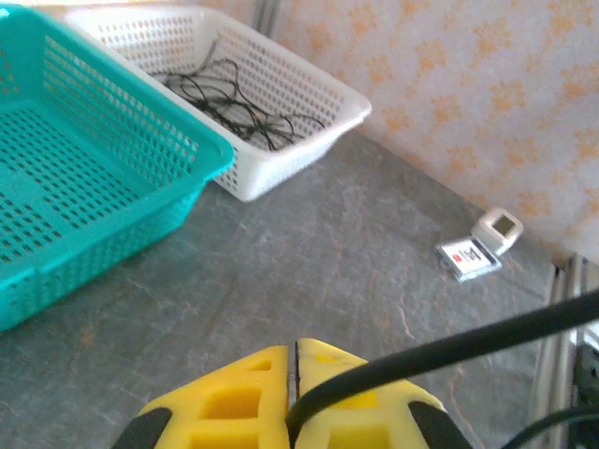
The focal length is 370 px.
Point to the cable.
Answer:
[406,364]

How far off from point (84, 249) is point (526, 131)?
0.637m

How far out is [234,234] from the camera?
0.421 meters

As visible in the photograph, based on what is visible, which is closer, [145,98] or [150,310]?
[150,310]

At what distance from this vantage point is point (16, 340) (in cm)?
28.1

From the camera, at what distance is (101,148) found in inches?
17.39

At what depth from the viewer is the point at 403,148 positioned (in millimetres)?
719

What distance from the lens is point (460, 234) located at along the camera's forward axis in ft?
1.824

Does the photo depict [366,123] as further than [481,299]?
Yes

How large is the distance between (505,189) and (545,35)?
0.241 m

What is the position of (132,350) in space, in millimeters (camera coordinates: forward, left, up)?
(301, 134, -103)

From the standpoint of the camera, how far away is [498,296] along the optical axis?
483 millimetres

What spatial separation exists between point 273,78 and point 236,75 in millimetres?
71

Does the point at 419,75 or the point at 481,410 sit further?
the point at 419,75

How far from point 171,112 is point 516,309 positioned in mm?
481

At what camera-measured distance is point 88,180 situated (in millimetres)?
410

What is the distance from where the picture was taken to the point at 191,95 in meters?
0.567

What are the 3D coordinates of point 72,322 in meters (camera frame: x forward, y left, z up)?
(0.302, 0.184, -0.080)
